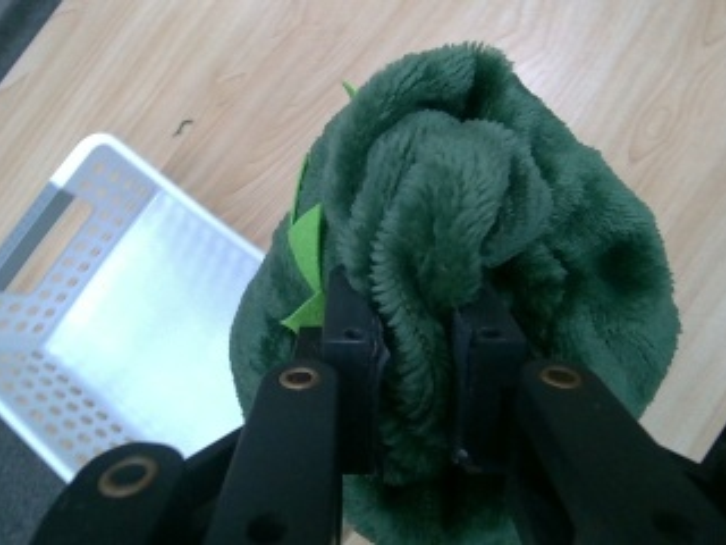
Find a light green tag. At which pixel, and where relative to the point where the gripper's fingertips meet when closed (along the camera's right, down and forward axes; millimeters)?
(307, 250), offset (-20, -12, -3)

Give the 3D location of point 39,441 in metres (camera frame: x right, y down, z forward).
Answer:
(-0.188, 0.098, 0.279)

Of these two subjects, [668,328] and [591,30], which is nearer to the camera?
[668,328]

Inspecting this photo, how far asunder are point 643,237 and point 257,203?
11.97 inches

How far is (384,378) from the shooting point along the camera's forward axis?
8.4 cm

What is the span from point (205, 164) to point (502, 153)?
0.332 meters

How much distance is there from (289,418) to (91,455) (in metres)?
0.297

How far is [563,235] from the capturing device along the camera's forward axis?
10.4 centimetres

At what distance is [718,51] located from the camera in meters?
0.339

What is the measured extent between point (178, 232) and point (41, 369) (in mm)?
134

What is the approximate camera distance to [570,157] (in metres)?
0.103

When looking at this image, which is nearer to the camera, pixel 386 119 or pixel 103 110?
pixel 386 119

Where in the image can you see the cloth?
(488,214)

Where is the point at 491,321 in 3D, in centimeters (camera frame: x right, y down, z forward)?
(2.1, 0.8, 8.1)

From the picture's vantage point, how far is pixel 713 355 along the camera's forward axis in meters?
0.311

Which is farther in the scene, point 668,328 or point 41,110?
point 41,110

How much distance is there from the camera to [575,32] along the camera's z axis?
354 mm

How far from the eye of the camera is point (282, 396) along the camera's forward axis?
0.223 ft

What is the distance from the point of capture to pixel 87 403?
34.1cm
